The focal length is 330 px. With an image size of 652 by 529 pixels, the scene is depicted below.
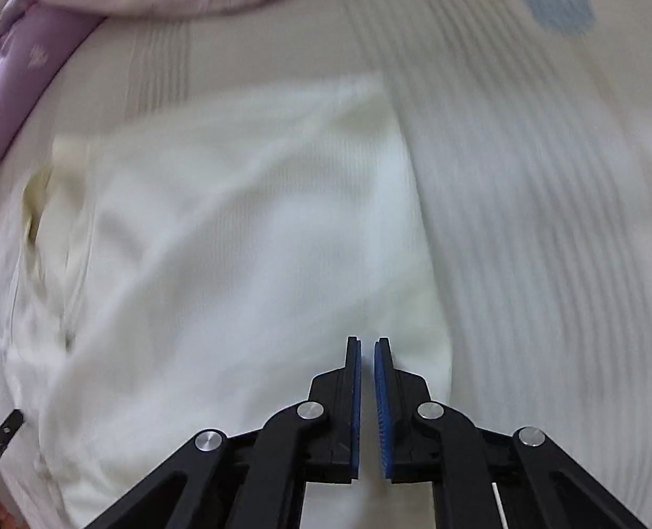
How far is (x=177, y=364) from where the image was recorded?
14.6 cm

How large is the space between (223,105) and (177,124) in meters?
0.033

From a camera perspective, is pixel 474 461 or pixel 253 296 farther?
pixel 253 296

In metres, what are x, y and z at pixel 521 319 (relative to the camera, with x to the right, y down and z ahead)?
(0.080, 0.023, 0.115)

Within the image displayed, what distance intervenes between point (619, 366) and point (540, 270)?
64mm

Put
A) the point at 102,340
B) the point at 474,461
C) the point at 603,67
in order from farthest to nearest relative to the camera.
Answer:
the point at 102,340 > the point at 603,67 > the point at 474,461

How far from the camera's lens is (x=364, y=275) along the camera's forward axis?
126 millimetres

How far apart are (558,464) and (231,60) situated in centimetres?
23.7

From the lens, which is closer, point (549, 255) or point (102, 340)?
point (549, 255)

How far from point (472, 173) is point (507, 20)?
0.357 ft

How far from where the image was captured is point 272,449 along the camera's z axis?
6.4cm

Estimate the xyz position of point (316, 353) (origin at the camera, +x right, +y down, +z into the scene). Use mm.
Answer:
(-4, 35, 125)

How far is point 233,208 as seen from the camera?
0.147 m

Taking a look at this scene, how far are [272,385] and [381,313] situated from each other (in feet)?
0.177

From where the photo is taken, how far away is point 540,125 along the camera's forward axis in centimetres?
11.9

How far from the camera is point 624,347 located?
0.319 feet

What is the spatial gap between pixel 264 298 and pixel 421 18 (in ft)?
0.559

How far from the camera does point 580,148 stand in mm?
111

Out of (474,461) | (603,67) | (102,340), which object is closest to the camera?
(474,461)

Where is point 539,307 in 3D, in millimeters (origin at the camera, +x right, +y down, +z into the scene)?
(87, 18, 113)

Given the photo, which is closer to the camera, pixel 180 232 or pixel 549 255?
pixel 549 255

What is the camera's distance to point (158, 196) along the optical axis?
16.3 centimetres

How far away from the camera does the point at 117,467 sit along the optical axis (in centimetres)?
14.8
